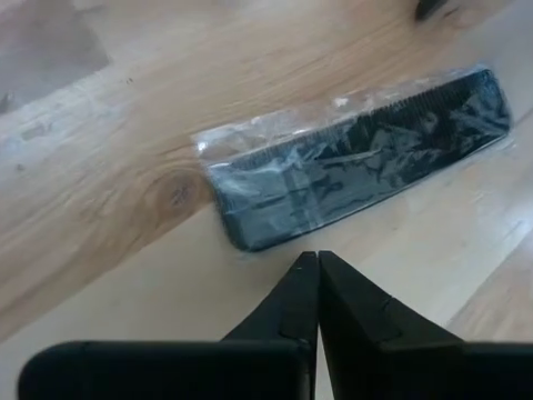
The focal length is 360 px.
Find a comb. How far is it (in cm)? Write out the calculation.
Pixel: (359, 145)
Edge pixels: (342, 97), (377, 201)
Size in the image = sqrt((377 - 342)**2 + (201 - 97)**2) = 110 px
True size ~ 3.7 cm
Depth = focal length * true size / size in the image = 360 * 3.7 / 110 = 12.1 cm
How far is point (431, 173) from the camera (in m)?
0.13
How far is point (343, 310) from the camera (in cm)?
7.4
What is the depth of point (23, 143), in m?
0.08
